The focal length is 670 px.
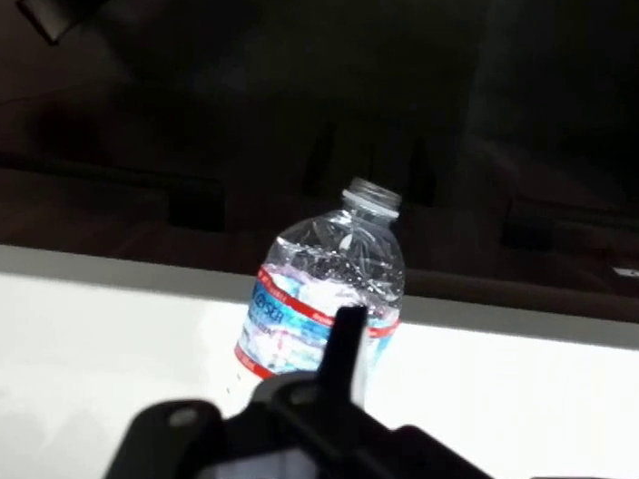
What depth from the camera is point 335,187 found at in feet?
2.088

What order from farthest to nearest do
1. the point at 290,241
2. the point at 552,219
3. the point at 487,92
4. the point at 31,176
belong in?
the point at 487,92, the point at 31,176, the point at 552,219, the point at 290,241

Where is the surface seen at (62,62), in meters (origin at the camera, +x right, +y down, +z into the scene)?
(-0.425, -0.298, 1.215)

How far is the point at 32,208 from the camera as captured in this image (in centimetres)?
46.4

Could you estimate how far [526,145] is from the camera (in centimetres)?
117.6

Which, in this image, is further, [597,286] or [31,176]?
[31,176]

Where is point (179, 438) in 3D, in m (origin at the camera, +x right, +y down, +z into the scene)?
(-0.021, 0.031, 0.105)

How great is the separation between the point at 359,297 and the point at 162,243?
0.169 meters

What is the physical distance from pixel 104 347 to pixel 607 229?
34.6cm

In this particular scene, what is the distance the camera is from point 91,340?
0.373 m

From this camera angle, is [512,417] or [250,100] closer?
[512,417]

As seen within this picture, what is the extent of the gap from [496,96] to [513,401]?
2.924 ft

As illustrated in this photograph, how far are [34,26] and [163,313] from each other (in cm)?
87.1

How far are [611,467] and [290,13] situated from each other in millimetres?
964

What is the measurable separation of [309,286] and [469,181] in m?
0.434

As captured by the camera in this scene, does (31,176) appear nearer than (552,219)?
No

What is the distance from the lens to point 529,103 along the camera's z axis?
3.795ft

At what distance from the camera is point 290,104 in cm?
120.5

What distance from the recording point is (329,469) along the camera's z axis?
9.8 centimetres

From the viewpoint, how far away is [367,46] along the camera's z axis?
45.77 inches

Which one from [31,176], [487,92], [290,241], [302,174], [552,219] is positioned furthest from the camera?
[487,92]

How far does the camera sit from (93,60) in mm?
1211

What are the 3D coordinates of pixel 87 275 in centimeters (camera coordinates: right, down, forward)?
(-11.9, 1.9, 37.0)
